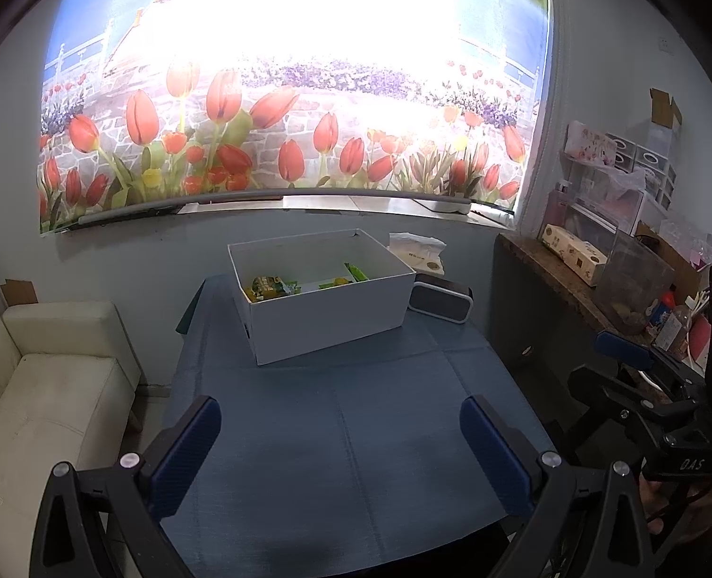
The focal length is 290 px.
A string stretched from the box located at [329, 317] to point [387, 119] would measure 497mm.
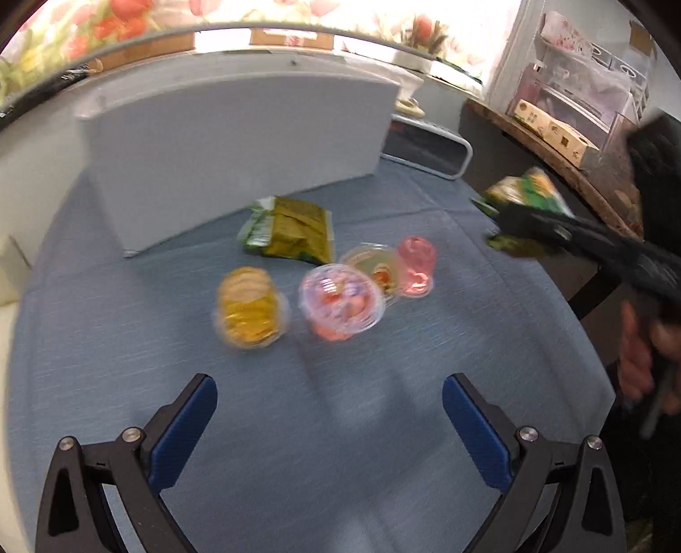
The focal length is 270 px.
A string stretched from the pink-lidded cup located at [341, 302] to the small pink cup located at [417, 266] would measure 75mm.
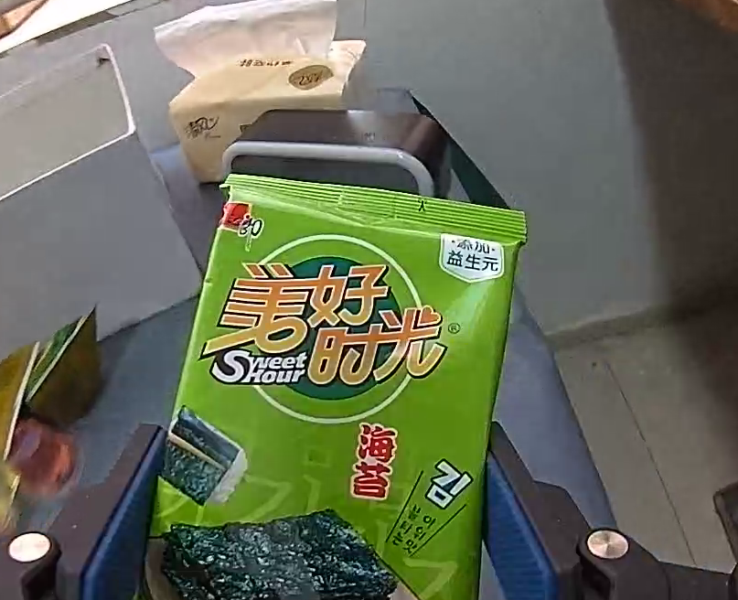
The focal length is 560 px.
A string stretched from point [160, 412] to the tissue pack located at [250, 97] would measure 204mm.
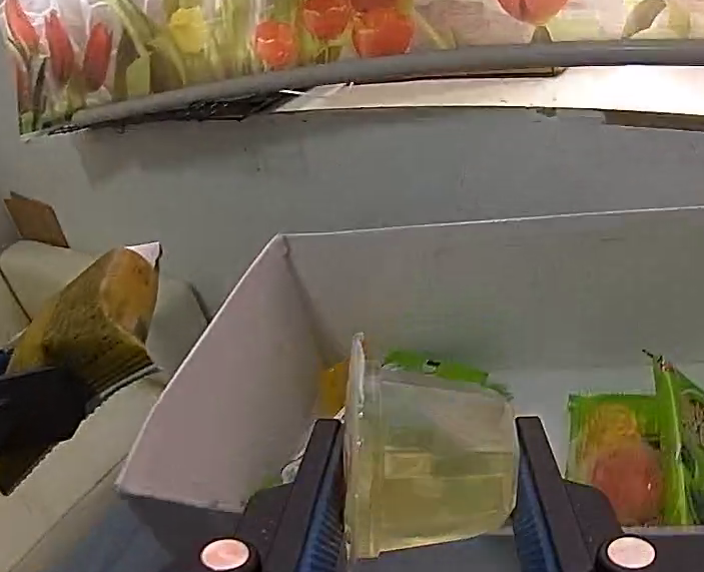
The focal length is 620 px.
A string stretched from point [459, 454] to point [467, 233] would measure 266mm.
